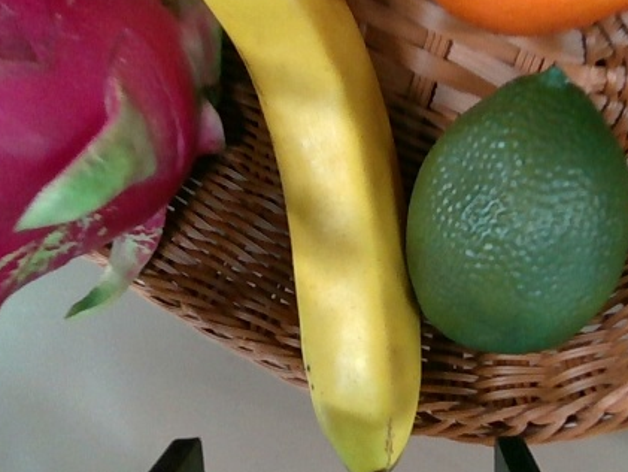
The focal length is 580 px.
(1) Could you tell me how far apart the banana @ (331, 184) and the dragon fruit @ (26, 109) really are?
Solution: ~8.3 centimeters
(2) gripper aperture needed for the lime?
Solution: I'd put it at 7.1 centimeters.
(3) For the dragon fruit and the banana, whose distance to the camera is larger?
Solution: That's the banana.
